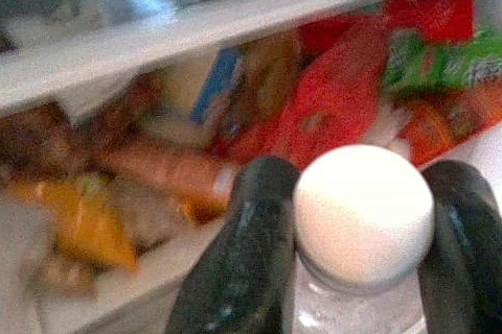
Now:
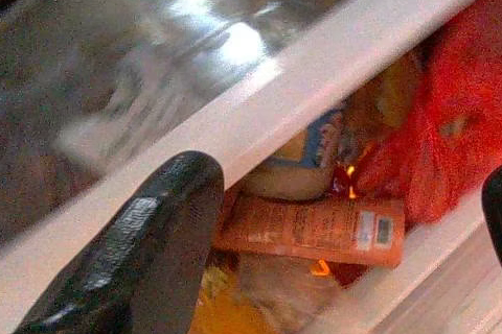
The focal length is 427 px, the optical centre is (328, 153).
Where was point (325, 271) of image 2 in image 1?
[183, 206]
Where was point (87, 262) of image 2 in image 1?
on the gripper
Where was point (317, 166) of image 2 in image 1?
[202, 123]
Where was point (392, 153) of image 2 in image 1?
[259, 131]
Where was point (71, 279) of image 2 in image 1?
on the gripper
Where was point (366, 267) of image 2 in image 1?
[217, 212]
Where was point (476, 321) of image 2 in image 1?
hidden
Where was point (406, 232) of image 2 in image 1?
hidden
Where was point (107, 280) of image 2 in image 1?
on the gripper
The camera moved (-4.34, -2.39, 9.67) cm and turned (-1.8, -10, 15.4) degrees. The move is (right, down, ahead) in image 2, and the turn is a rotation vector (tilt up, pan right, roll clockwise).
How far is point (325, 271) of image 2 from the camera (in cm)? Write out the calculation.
In image 1: (183, 206)
Lens distortion: small
With the camera's turn undone = (183, 206) rotated by (1.8, 10, -15.4) degrees = (278, 216)
Disparity in y = 216 − 271 = -55 px
Pixels from centre = 216 − 153 = 63 px
Depth = (focal length × move down − pixels from centre × move ahead) ÷ disparity = (427 × (-2.39) − 63 × 9.67) ÷ (-55) = (-1020.53 − 609.21) ÷ (-55) = -1629.74 ÷ (-55) = 29.6 cm
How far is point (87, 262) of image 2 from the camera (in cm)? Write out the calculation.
In image 1: it moves with the camera, so can't triangulate
Estimated depth ≈ 6.1 cm
